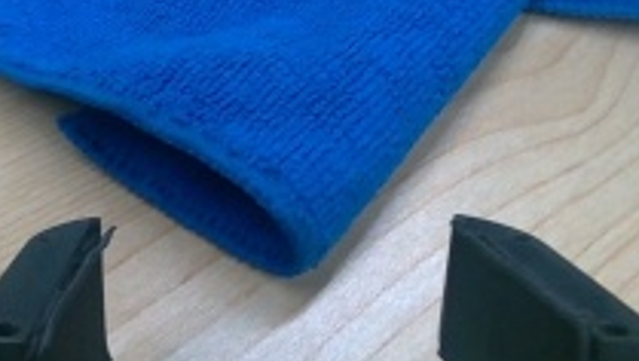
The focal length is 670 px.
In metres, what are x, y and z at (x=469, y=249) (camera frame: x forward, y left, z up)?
(0.095, -0.020, -0.010)

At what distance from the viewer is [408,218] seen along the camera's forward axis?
0.15m

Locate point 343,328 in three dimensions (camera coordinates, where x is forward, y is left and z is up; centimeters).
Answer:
(13.1, -0.4, -2.9)

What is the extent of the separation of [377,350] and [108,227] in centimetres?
6.0

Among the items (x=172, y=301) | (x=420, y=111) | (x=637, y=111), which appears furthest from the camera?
(x=637, y=111)

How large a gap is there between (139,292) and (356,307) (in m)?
0.04

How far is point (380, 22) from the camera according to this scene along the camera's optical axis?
16.1cm

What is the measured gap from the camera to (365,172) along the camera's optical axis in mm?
136

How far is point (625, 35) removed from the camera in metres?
0.20

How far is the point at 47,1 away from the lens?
16.7 cm

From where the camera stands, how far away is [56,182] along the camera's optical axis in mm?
140

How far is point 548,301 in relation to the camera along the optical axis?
8.0 centimetres

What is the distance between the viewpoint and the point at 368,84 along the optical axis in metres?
0.15

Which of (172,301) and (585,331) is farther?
(172,301)

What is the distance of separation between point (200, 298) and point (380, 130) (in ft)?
0.17

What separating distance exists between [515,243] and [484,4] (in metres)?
0.09

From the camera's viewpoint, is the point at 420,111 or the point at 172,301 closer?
the point at 172,301
